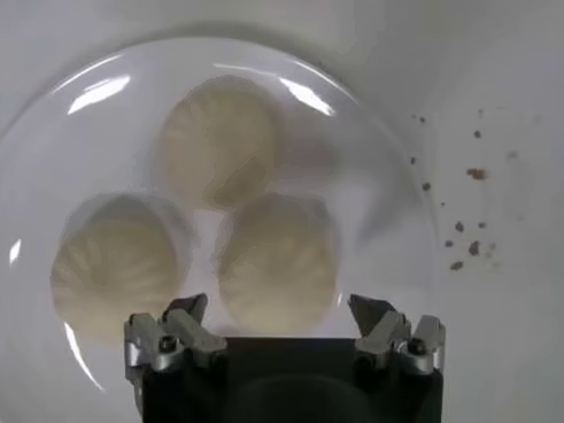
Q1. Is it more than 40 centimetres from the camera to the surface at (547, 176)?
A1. no

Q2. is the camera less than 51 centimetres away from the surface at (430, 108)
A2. yes

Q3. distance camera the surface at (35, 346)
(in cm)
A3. 25.5 centimetres

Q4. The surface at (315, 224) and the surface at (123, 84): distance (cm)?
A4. 16.4 centimetres

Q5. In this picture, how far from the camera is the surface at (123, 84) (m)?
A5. 0.246 metres

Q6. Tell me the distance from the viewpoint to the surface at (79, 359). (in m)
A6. 0.262 metres

